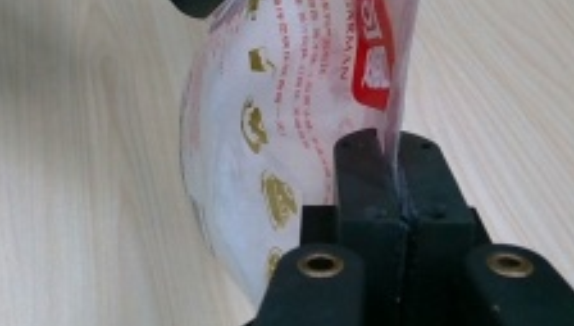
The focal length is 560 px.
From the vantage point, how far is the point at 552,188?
0.32 m

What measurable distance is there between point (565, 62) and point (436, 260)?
364 mm

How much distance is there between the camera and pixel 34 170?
316mm

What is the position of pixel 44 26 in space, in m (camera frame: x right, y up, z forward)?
(-0.159, 0.090, 0.377)

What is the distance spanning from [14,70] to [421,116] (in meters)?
0.26

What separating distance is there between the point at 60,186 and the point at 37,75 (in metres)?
0.09

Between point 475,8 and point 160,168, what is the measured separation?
0.26 meters

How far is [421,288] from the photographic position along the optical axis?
0.08m

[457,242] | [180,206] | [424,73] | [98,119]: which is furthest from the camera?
[424,73]

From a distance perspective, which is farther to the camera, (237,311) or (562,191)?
(562,191)

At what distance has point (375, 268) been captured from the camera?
0.262 feet

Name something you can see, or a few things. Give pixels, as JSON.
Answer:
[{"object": "red label", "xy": [372, 14]}]

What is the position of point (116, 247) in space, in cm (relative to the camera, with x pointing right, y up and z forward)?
(-8.6, -4.3, 29.2)

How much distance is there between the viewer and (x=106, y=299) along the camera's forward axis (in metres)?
0.28

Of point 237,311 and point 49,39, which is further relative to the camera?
point 49,39

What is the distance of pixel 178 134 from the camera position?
0.33 meters

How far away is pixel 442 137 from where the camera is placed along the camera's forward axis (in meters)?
0.34

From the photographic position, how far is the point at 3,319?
271 millimetres
